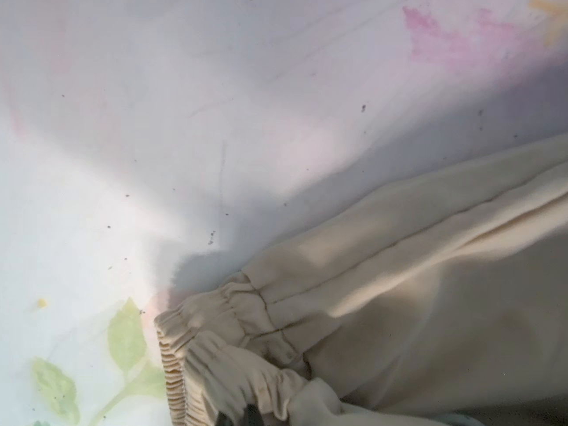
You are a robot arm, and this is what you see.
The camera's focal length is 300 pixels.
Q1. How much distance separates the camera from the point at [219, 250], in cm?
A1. about 12.6 cm

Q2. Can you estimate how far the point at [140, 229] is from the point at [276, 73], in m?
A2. about 0.080 m

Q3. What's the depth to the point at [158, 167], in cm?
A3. about 11.6 cm

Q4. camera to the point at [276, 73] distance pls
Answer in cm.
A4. about 11.4 cm

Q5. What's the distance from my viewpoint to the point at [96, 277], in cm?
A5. about 12.4 cm

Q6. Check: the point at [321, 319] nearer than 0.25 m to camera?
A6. yes

